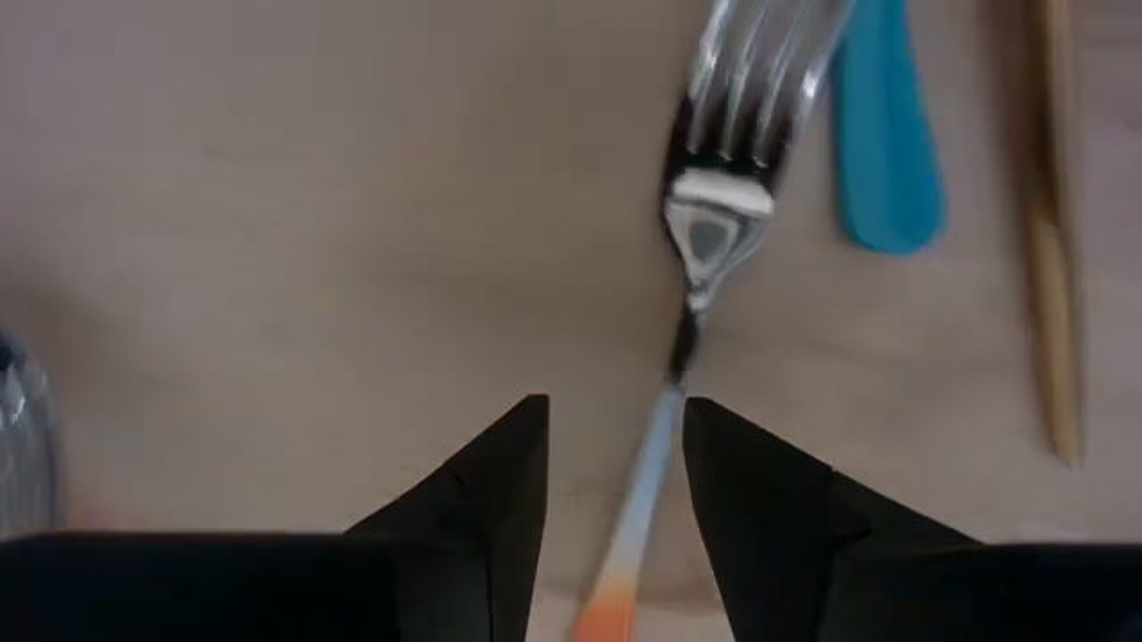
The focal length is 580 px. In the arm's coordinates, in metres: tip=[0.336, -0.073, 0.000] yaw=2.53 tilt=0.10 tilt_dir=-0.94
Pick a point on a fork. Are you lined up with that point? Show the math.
Fork: at (768, 43)
Where the gripper would land: (628, 395)
Offset right in the picture ≈ 0.023 m
Offset up in the picture ≈ 0.068 m
Picture right, in the arm's axes = (cos(yaw), sin(yaw)) = (cos(2.53), sin(2.53)) = (-0.819, 0.574)
Picture up, in the arm's axes = (-sin(yaw), cos(yaw)) = (-0.574, -0.819)
Move = offset right * picture right + offset up * picture up = 0.023 * (-0.819, 0.574) + 0.068 * (-0.574, -0.819) = (-0.058, -0.042) m
Target = tip + move = (0.336, -0.073) + (-0.058, -0.042) = (0.278, -0.115) m
Length of the move = sqrt((-0.058)^2 + (-0.042)^2) = 0.072 m
Lined up (within 0.02 m)? 0.072 >= 0.02, so no
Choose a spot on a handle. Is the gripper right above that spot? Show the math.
Handle: at (885, 148)
Where the gripper would land: (628, 395)
Offset right in the picture ≈ 0.045 m
Offset up in the picture ≈ 0.050 m
Picture right, in the arm's axes = (cos(yaw), sin(yaw)) = (cos(2.53), sin(2.53)) = (-0.819, 0.574)
Picture up, in the arm's axes = (-sin(yaw), cos(yaw)) = (-0.574, -0.819)
Move = offset right * picture right + offset up * picture up = 0.045 * (-0.819, 0.574) + 0.050 * (-0.574, -0.819) = (-0.066, -0.015) m
Target = tip + move = (0.336, -0.073) + (-0.066, -0.015) = (0.270, -0.088) m
Length of the move = sqrt((-0.066)^2 + (-0.015)^2) = 0.068 m
Lined up (within 0.02 m)? 0.068 >= 0.02, so no
